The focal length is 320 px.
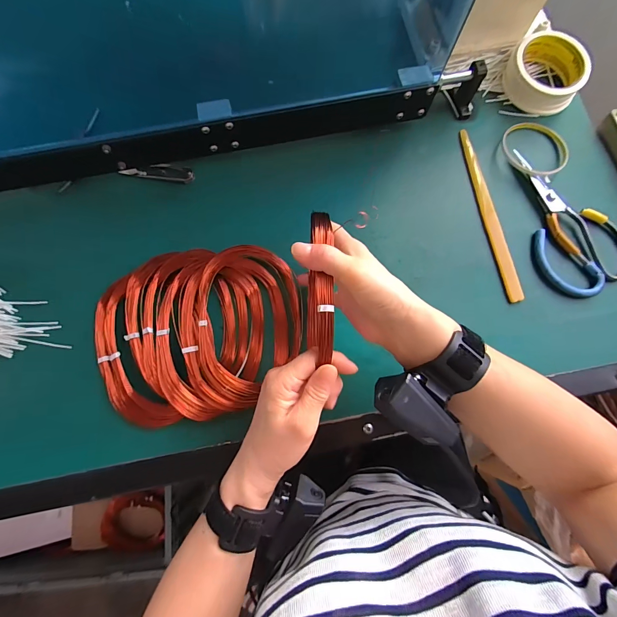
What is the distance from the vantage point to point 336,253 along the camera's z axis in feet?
0.784

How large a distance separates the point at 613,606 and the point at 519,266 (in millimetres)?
314

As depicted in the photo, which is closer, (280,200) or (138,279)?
(138,279)

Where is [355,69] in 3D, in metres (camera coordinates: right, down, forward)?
(0.065, -0.330, 0.443)

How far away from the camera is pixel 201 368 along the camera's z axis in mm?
329

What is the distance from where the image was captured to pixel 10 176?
0.379 meters

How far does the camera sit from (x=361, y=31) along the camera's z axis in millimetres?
415

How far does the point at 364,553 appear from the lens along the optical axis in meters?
0.236

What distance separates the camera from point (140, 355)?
0.337 meters

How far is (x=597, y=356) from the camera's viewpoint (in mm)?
354

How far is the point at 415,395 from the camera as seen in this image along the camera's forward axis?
0.787 ft

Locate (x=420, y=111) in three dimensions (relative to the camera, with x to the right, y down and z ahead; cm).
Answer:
(13.6, -24.1, 39.2)

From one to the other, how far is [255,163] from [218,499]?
37.8 centimetres

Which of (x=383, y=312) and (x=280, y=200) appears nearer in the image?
(x=383, y=312)

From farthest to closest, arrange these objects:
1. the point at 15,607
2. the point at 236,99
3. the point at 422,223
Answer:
the point at 15,607
the point at 236,99
the point at 422,223

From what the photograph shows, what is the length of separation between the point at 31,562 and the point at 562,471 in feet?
3.865

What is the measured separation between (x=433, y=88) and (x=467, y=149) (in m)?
0.091

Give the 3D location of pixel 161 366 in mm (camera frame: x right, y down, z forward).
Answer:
(-152, 60, 330)

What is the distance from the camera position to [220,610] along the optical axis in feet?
0.839

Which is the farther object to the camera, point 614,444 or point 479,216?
point 479,216

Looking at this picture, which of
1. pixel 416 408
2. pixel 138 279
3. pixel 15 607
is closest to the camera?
pixel 416 408

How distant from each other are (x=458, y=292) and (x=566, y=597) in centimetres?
27.0

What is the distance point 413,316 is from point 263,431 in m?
0.146
